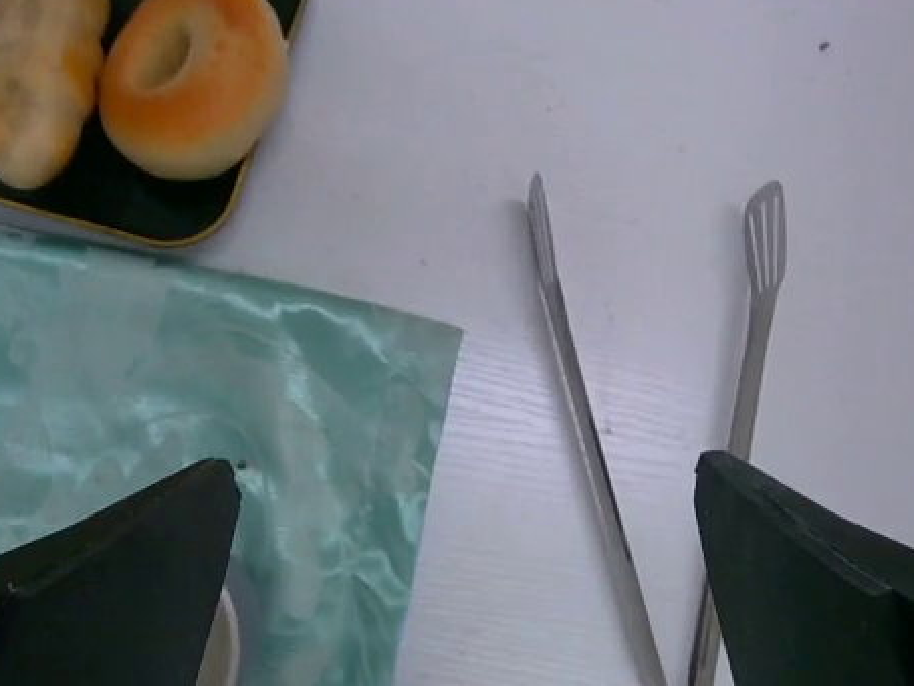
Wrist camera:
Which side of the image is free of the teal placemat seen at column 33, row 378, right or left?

right

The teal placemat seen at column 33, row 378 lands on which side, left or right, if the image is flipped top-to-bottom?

left

